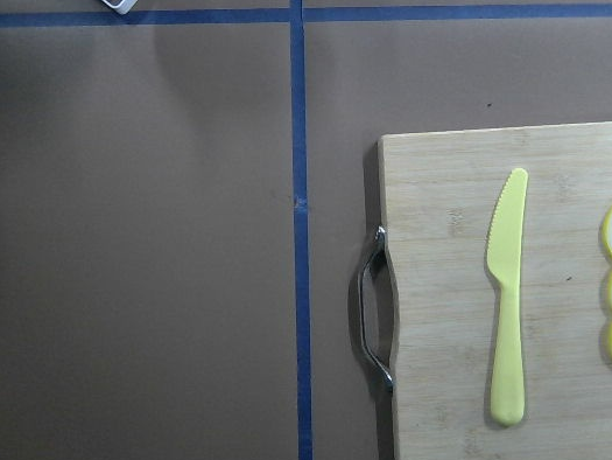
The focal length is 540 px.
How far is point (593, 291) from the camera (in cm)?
37.2
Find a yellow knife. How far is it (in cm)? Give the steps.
Position in the image: (506, 228)
Edges: (503, 424), (507, 179)
Size in pixels = √((507 − 503)² + (424 − 179)²) = 245 px
Physical size ≈ 16.5 cm
Depth = focal length × physical size / size in pixels = 540 × 16.5 / 245 = 36.4 cm
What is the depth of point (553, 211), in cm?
37.3
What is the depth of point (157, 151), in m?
0.38
